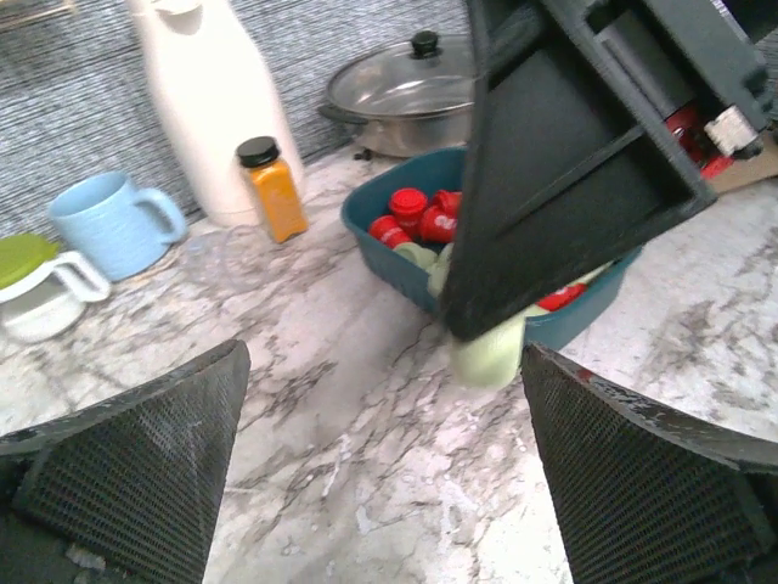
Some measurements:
> Scanning this image right to left, as in Arabic, would you reach the blue mug before or after the centre?
after
> Which way should the camera pan to bring the blue mug to the centre of the view, left or right?
left
